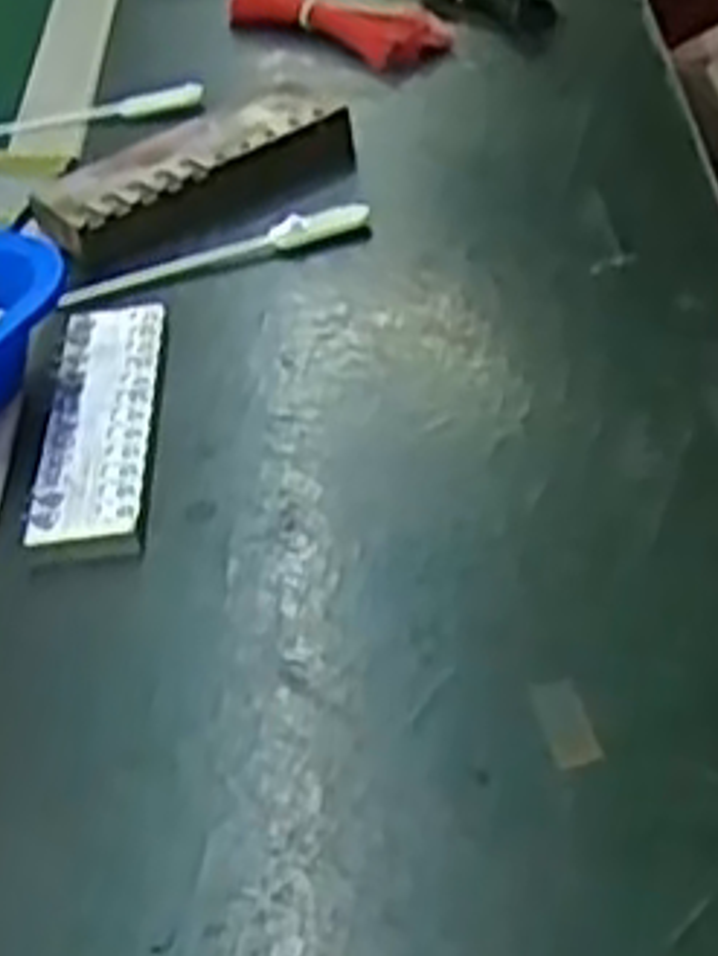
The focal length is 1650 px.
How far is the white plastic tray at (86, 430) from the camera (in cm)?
62.2
